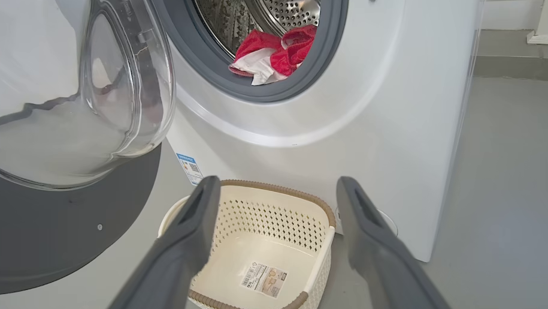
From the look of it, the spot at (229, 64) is 51.0cm from the camera.
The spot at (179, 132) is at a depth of 63.1cm.
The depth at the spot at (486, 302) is 44.1cm.
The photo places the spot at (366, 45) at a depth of 32.9cm.
